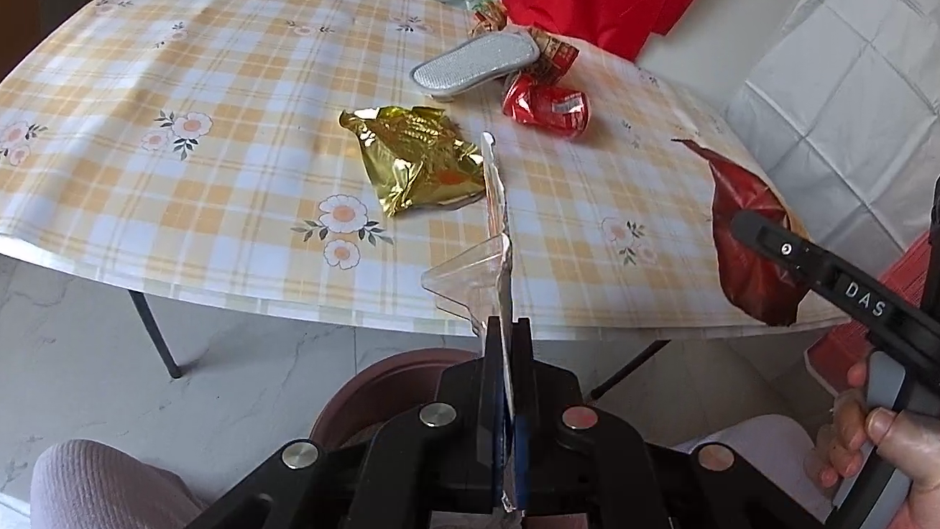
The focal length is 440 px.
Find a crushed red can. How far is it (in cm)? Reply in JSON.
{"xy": [548, 104], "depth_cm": 51.0}
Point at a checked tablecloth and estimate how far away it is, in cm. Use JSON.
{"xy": [185, 111], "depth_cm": 32.4}
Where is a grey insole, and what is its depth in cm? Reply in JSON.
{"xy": [472, 65], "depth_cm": 48.1}
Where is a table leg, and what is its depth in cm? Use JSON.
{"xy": [157, 334], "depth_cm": 47.3}
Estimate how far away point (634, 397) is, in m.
0.912
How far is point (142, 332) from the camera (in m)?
0.572
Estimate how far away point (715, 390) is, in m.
1.008
